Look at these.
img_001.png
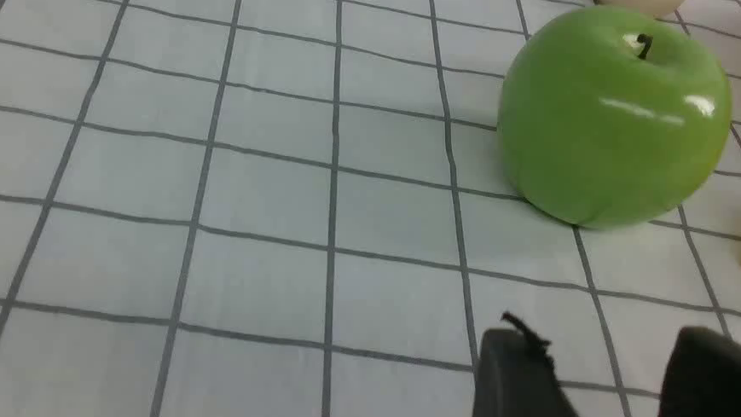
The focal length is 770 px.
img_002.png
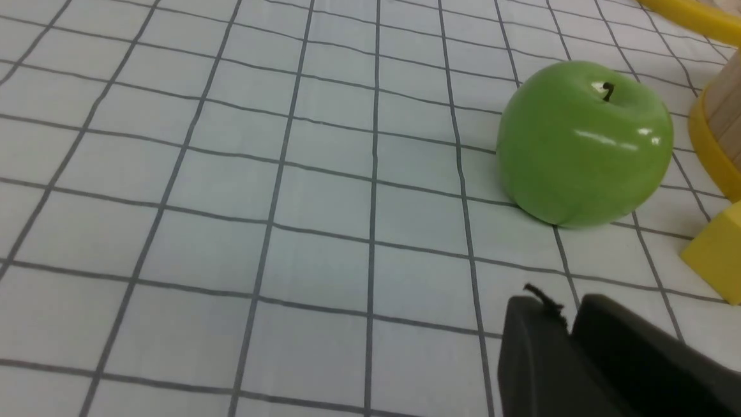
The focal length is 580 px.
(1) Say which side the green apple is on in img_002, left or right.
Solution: Right
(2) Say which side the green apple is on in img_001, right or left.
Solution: Right
